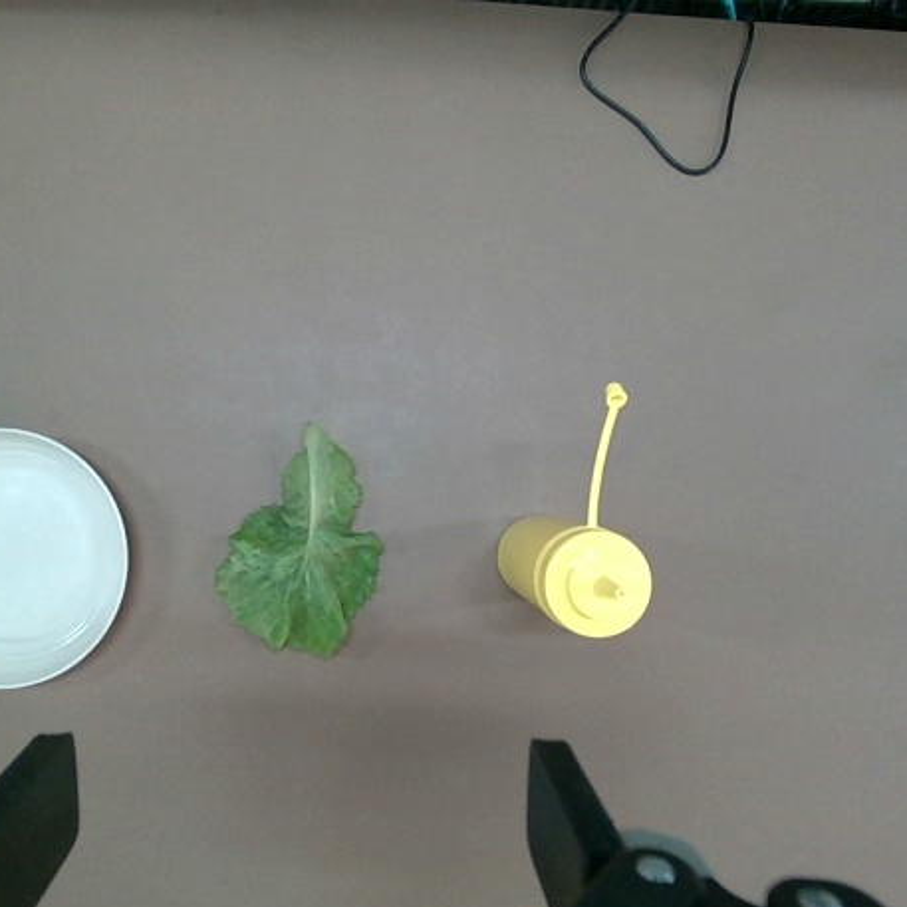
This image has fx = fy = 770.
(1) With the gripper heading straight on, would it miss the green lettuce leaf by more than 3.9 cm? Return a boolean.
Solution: true
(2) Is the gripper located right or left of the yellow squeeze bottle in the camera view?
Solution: left
